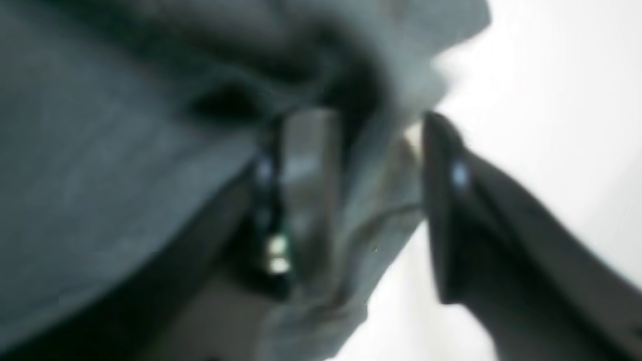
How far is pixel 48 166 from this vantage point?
0.146 meters

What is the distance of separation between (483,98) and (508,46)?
0.025 m

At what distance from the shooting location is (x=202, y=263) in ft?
0.241

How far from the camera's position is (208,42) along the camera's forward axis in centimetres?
14.6

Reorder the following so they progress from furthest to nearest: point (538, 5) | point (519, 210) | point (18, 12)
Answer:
point (538, 5) → point (18, 12) → point (519, 210)

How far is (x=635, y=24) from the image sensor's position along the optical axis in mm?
215

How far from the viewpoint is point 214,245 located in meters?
0.077

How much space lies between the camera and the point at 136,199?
150mm

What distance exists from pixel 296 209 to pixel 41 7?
0.337ft

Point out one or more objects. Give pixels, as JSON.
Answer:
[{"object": "shirt", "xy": [12, 129]}]

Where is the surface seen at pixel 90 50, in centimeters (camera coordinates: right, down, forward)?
(-6.7, -3.9, 14.4)

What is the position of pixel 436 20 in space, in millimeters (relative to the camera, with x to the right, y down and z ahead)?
(43, -60, 165)

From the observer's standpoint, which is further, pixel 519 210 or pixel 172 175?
pixel 172 175

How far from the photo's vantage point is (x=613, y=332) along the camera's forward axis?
0.051 m

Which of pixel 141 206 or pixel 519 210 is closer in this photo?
pixel 519 210

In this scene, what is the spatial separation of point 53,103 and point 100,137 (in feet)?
0.050

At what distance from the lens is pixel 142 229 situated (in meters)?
0.150
